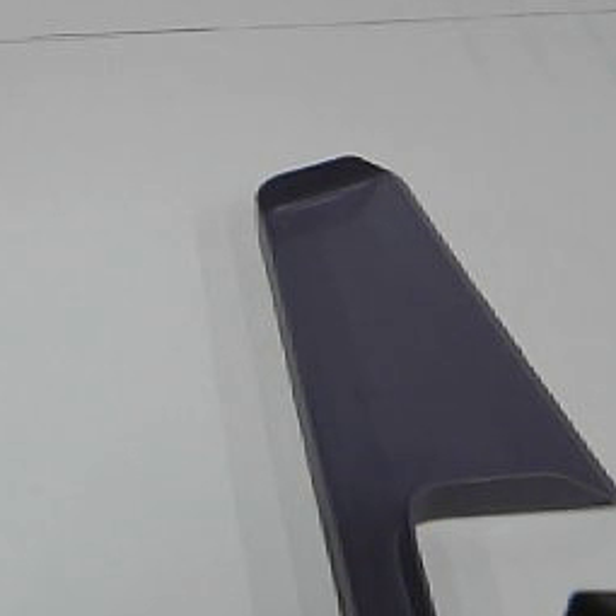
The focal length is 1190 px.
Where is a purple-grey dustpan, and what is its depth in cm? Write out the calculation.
Position in the image: (409, 361)
Edge pixels: (327, 543), (613, 482)
Apparent size = sqrt((613 - 327)**2 + (543 - 482)**2) = 292 px
True size ~ 11.8 cm
Distance = focal length * true size / apparent size = 1190 * 11.8 / 292 = 48.1 cm
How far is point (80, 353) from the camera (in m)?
0.520
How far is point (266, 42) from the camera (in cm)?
67.5
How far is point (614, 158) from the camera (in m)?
0.599
